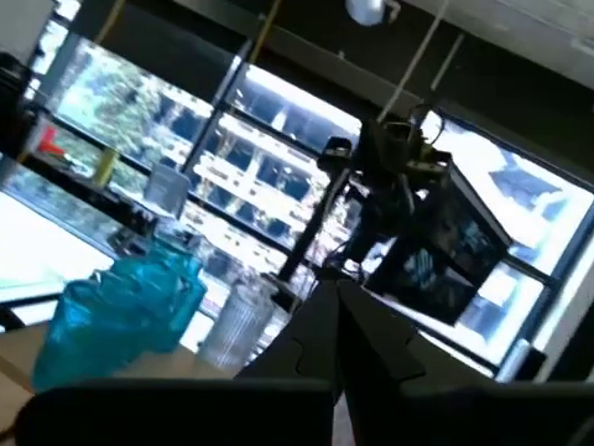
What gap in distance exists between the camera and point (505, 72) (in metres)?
3.186

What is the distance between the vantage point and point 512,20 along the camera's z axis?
291.1cm

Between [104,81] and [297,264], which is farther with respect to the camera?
[104,81]

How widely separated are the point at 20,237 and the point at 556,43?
4156 millimetres

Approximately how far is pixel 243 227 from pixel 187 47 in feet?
5.273

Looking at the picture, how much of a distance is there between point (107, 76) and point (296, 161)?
1.803m

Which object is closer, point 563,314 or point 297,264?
point 297,264

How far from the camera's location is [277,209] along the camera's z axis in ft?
11.415

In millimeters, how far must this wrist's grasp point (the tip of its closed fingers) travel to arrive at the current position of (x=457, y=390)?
67

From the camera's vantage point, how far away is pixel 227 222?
351.7 centimetres

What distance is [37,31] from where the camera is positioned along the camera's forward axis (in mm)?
3247

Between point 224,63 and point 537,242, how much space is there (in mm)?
2962

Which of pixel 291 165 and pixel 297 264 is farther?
pixel 291 165

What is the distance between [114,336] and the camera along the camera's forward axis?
1.056 ft

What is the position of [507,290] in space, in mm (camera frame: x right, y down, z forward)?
(1683, 540, 3177)

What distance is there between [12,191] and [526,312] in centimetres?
432.4

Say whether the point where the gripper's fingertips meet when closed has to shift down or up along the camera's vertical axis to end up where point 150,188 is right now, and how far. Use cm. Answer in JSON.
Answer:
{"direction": "up", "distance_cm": 27.3}

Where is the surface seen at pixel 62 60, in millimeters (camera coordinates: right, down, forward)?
(-2029, -1406, 3436)

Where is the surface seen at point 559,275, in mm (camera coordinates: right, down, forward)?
(2050, 411, 3098)

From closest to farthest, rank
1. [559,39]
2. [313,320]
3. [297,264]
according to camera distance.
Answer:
[313,320] → [297,264] → [559,39]

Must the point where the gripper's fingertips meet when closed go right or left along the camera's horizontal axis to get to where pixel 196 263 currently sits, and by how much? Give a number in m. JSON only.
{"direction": "left", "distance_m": 0.117}

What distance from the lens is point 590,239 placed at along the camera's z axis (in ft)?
10.062

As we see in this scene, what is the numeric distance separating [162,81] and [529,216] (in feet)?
10.633

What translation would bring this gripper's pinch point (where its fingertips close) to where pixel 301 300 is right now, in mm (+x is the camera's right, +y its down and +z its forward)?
(2, 195, 1001)

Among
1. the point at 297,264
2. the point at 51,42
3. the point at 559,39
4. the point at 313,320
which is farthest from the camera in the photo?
the point at 51,42

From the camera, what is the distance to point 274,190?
3470mm

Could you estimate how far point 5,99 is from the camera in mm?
1914
